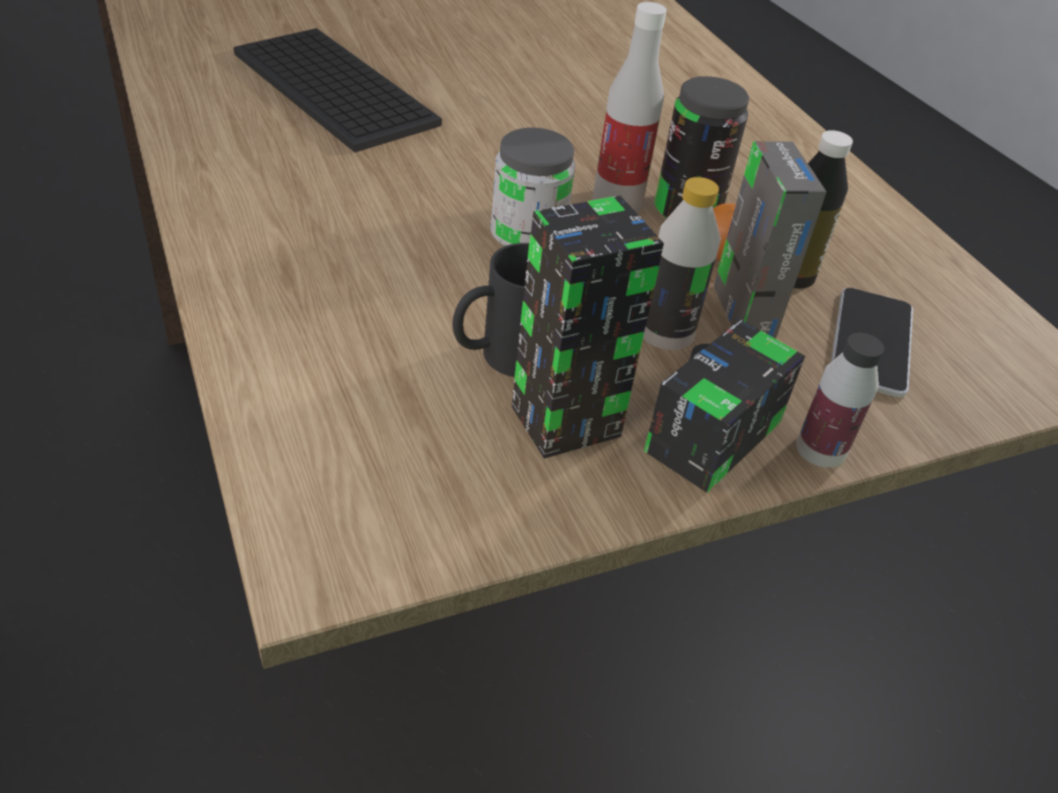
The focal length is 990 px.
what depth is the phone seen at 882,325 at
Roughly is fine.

1030 mm.

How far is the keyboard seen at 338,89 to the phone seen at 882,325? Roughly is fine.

736 mm.

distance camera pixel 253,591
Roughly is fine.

735 mm.

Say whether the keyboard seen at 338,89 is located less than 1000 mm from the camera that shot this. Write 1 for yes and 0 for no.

0

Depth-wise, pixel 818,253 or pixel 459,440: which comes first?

Pixel 459,440.

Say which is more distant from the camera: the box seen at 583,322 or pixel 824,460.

Pixel 824,460.

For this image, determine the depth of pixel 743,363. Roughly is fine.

847 mm.

